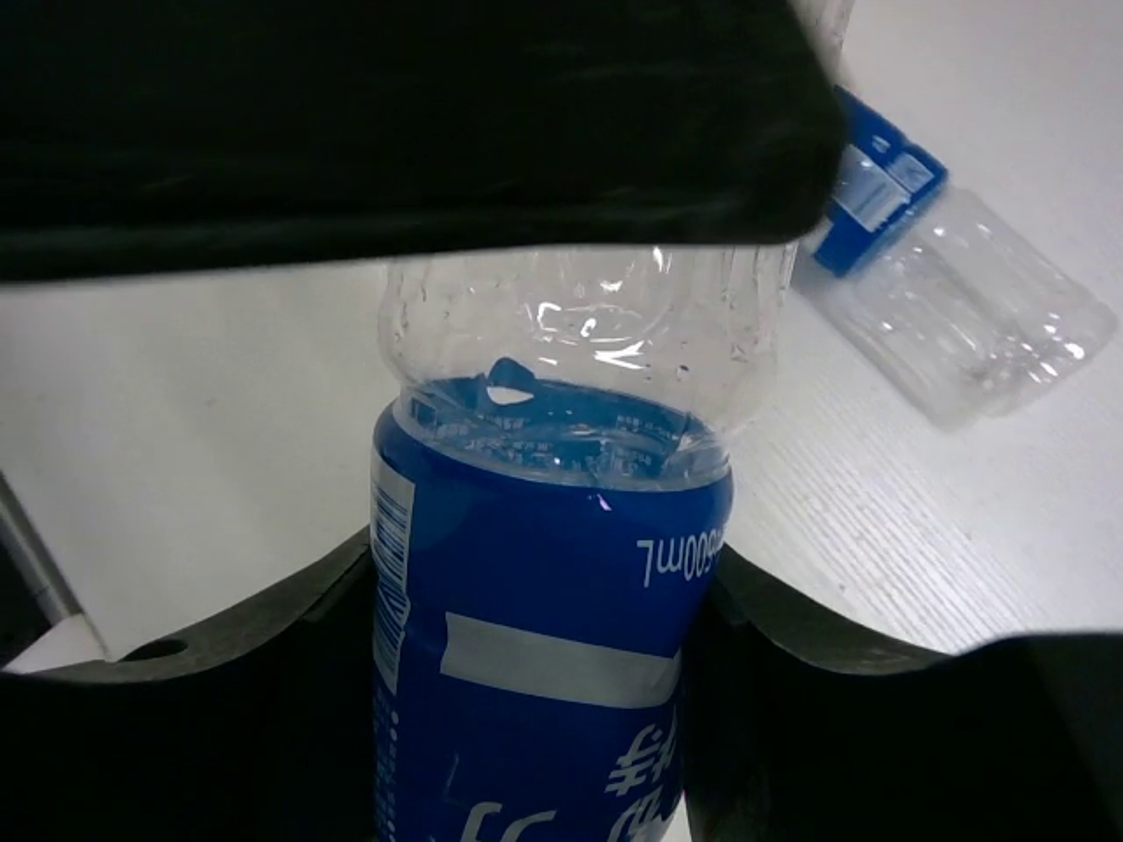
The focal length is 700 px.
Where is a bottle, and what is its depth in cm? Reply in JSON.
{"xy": [551, 483], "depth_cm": 8.7}
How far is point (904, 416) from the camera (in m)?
0.333
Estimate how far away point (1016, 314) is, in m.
0.338
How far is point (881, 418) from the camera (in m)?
0.334
